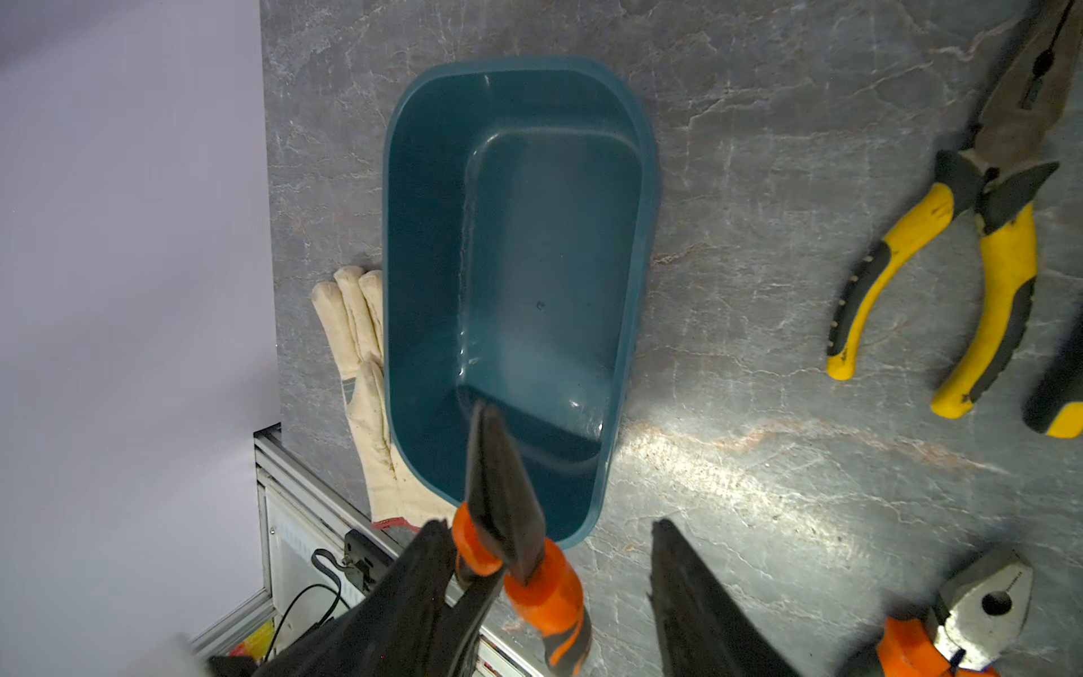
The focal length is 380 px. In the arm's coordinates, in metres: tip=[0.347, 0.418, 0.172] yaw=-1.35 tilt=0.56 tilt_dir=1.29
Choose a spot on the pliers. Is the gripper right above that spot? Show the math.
Pliers: pixel (990, 177)
Spot straight below the gripper: (671, 369)
Error right in the image: about 0.117 m
Error up in the image: about 0.095 m
Image right, in the arm's axes = (cos(yaw), sin(yaw)) = (cos(-1.35), sin(-1.35)) = (0.219, -0.976)
Image up, in the arm's axes = (-sin(yaw), cos(yaw)) = (0.976, 0.219)
Move = error right * image right + error up * image up = 0.117 * (0.219, -0.976) + 0.095 * (0.976, 0.219) = (0.118, -0.093) m
New position = tip + move = (0.347, 0.418) + (0.118, -0.093) = (0.465, 0.325) m
Length of the move = sqrt(0.118^2 + (-0.093)^2) = 0.150 m
Lined up (within 0.02 m)? 0.150 >= 0.02, so no
